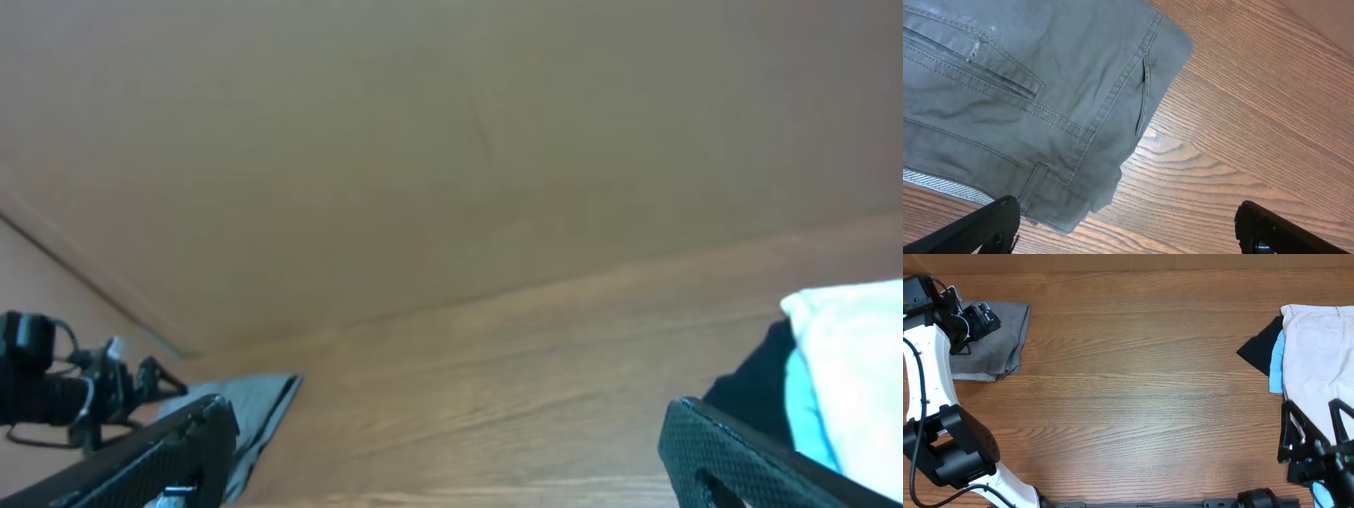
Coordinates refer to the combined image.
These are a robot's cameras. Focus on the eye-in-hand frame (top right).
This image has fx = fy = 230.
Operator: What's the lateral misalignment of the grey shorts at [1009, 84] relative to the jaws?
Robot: Roughly 11.0 centimetres to the left.
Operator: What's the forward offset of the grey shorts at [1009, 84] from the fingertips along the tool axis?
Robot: Something like 13.3 centimetres.
